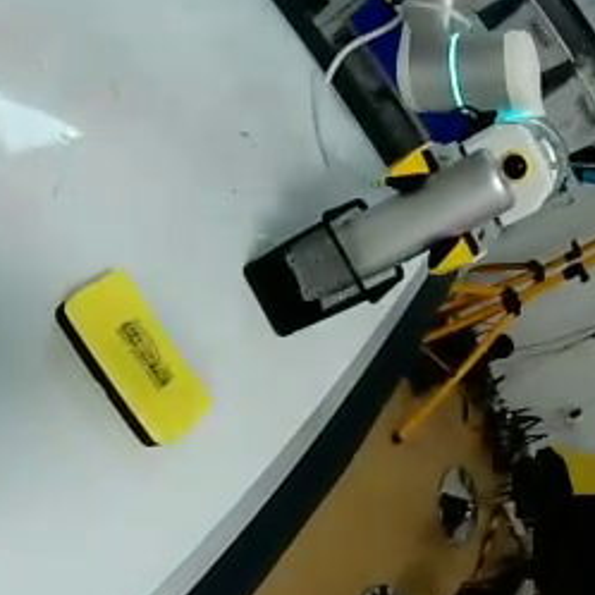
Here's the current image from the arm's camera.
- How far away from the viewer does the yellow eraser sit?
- 0.295 meters
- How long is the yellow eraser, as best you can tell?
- 0.108 meters
